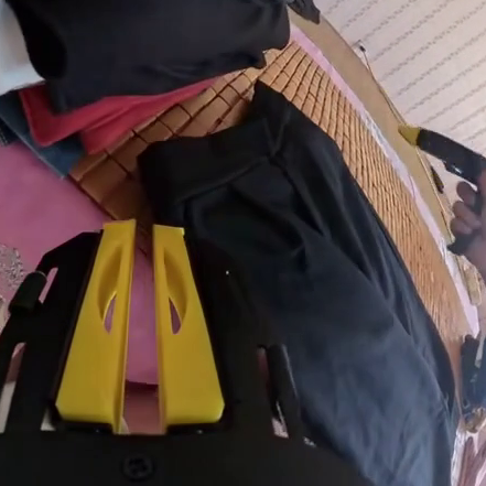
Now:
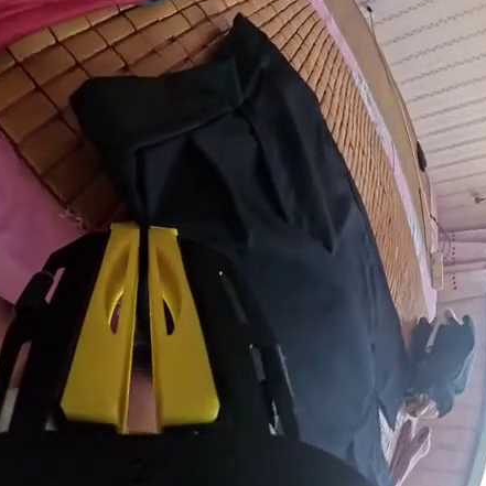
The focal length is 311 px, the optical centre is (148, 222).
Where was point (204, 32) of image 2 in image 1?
[240, 108]
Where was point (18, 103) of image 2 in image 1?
[116, 190]
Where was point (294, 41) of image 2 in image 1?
[309, 99]
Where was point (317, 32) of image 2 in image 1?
[325, 86]
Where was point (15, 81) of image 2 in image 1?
[110, 171]
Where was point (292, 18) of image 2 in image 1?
[302, 78]
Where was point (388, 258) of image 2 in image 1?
[424, 284]
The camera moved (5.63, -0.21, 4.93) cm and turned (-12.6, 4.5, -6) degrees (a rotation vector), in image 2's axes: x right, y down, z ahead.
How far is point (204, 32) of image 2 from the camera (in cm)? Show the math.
Same point in image 1: (240, 108)
Lens distortion: too large to triangulate
Estimated depth ≈ 36.6 cm
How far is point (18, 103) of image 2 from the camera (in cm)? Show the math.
Same point in image 1: (116, 190)
Lens distortion: too large to triangulate
Estimated depth ≈ 21.9 cm
